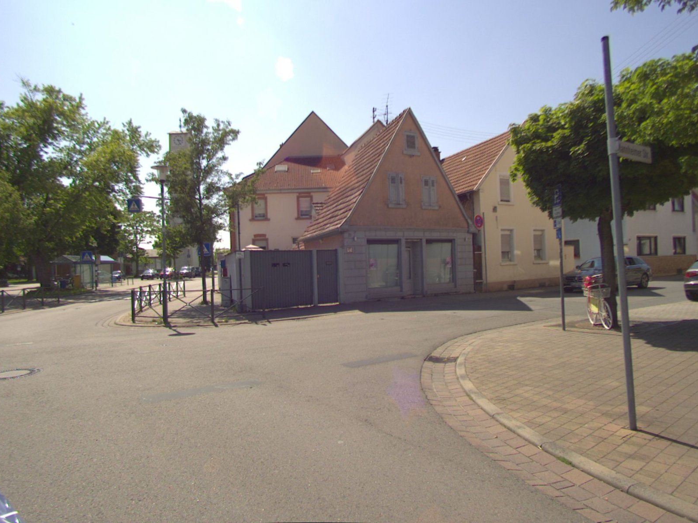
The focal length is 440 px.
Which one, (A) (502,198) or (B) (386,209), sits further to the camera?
(A) (502,198)

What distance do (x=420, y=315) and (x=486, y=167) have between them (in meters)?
11.1

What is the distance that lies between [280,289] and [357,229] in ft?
12.5

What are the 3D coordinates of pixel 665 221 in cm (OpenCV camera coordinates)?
(2032, -250, 2954)

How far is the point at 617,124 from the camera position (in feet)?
13.4

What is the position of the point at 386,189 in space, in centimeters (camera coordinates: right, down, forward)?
(145, -274, 1726)

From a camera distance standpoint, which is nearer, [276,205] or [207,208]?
[207,208]

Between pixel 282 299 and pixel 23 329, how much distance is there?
25.8ft

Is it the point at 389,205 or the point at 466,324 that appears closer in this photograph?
the point at 466,324

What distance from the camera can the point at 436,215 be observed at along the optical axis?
18638mm

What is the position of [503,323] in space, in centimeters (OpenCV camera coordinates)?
(386, 151, 1123)

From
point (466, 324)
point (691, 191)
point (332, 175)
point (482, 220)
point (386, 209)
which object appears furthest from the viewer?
point (332, 175)

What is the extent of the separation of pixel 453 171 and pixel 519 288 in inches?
287

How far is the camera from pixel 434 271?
752 inches

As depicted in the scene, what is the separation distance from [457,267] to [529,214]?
5.55m

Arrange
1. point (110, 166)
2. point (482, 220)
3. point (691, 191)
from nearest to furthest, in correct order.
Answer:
point (691, 191)
point (482, 220)
point (110, 166)

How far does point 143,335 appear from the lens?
9.95 m

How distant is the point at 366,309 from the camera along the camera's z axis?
1501cm

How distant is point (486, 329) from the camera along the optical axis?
10.3 meters

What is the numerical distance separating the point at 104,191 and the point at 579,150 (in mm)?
35609

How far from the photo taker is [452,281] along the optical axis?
19432 mm

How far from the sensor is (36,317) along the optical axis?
15912 mm

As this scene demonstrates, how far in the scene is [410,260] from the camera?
18.7 m
